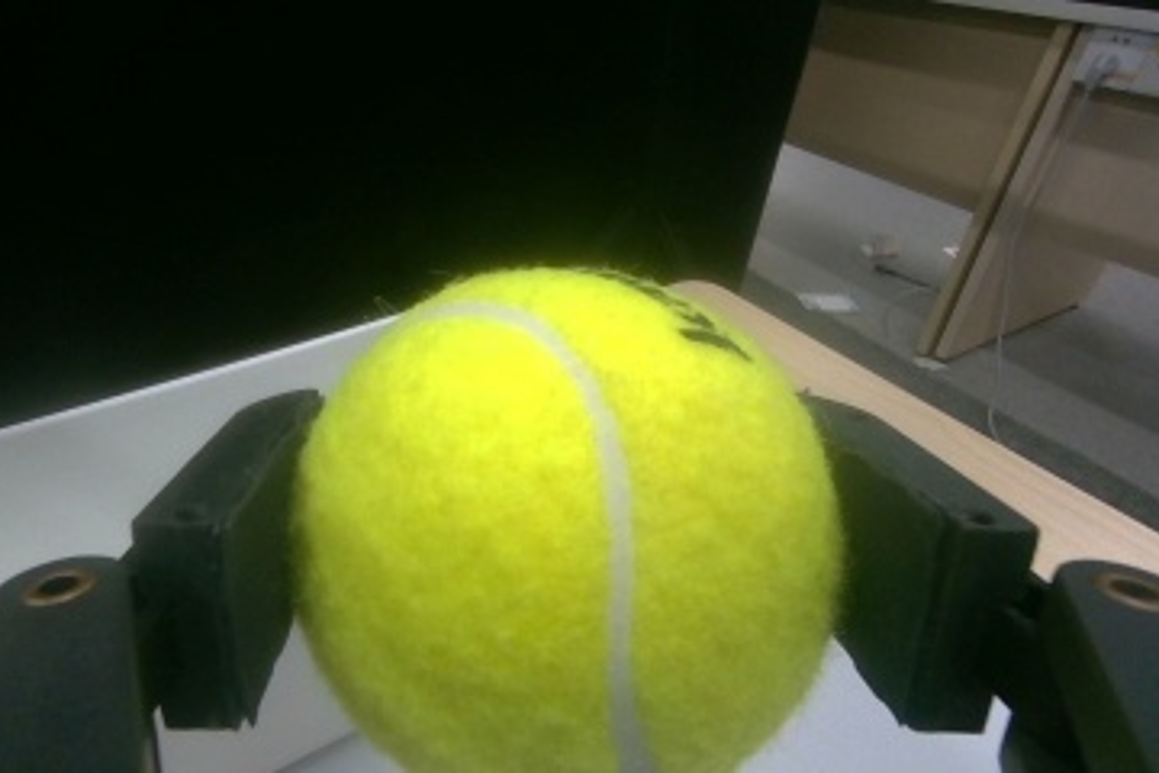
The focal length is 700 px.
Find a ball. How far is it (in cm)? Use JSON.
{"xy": [568, 536], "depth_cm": 6.7}
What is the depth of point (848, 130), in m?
1.624
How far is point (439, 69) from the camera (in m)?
1.096
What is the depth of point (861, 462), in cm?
8.2
